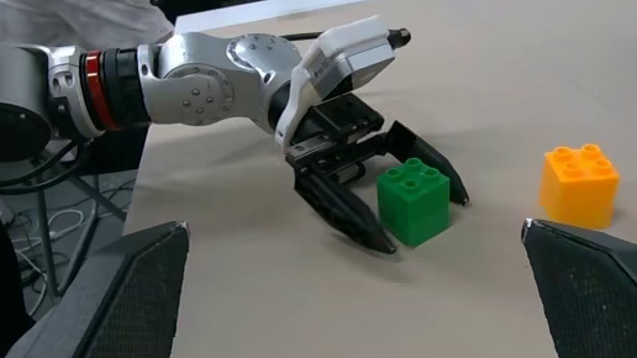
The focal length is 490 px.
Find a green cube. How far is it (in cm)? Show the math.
Position in the image: (412, 193)
Endpoints: (413, 158), (413, 246)
Apparent size = 246 - 158 = 88 px
Real size ≈ 5.3 cm
Distance from the camera = focal length * real size / apparent size = 490 * 5.3 / 88 = 29.5 cm
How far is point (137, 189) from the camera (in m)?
0.39
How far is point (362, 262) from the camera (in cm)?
28.3
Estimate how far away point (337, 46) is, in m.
0.27
